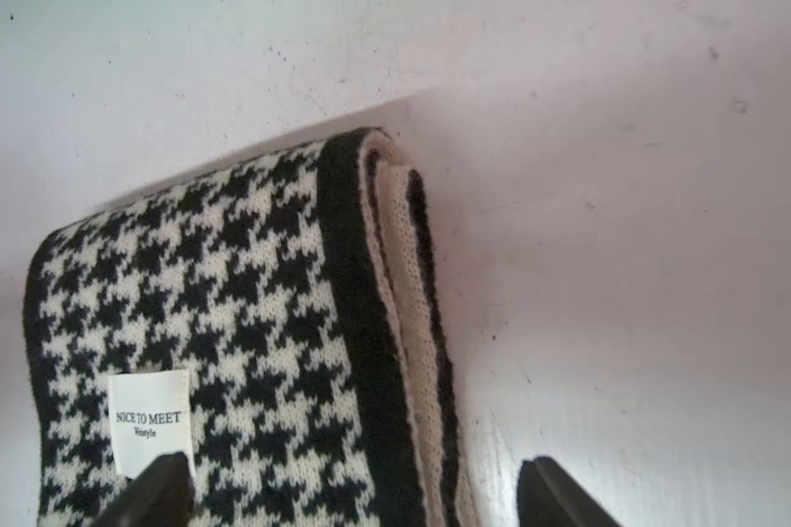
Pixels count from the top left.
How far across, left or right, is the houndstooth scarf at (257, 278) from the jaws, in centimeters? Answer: Should be 4 centimeters left.
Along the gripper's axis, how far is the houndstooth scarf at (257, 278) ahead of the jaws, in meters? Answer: 0.08 meters more.
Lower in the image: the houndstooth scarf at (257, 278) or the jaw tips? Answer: The jaw tips are lower in the image.
